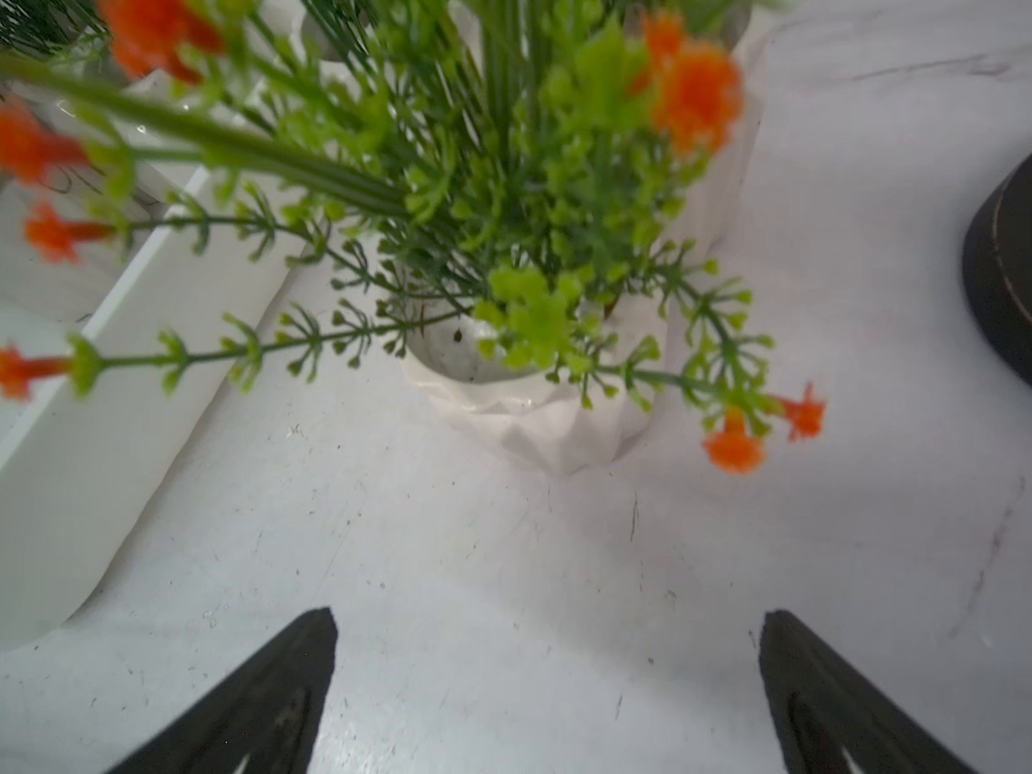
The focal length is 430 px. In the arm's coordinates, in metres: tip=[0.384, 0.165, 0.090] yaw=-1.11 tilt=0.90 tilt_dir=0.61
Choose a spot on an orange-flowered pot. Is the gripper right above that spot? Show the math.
Orange-flowered pot: pixel (547, 429)
Going straight down, the gripper lands at: (583, 618)
Error right in the image ≈ -0.001 m
Error up in the image ≈ 0.047 m
Image right, in the arm's axes = (cos(yaw), sin(yaw)) = (cos(-1.11), sin(-1.11)) = (0.445, -0.896)
Image up, in the arm's axes = (-sin(yaw), cos(yaw)) = (0.896, 0.445)
Move = error right · image right + error up · image up = -0.001 · (0.445, -0.896) + 0.047 · (0.896, 0.445) = (0.042, 0.022) m
New position = tip + move = (0.384, 0.165) + (0.042, 0.022) = (0.426, 0.187) m
Distance to move = √(0.042² + 0.022²) = 0.047 m
Lined up (within 0.02 m)? 0.047 ≥ 0.02, so no
